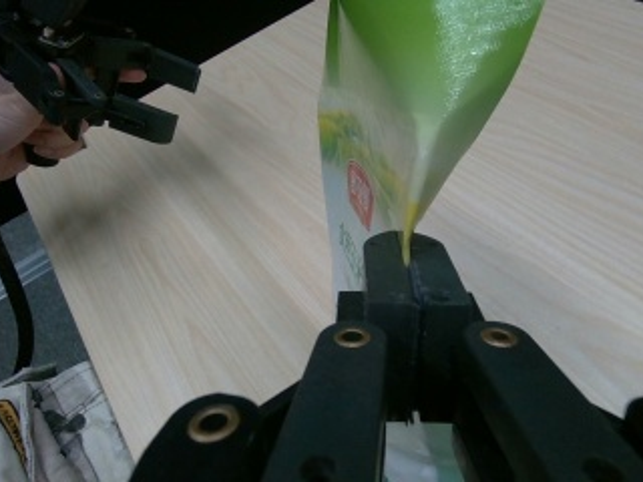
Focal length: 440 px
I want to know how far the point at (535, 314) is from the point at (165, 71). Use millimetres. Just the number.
345
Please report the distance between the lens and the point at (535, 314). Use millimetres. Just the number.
259
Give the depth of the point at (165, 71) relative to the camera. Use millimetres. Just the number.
379
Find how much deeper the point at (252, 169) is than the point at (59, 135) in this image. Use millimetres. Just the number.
53
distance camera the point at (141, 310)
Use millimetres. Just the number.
333
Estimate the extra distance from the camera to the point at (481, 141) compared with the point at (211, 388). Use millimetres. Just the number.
70
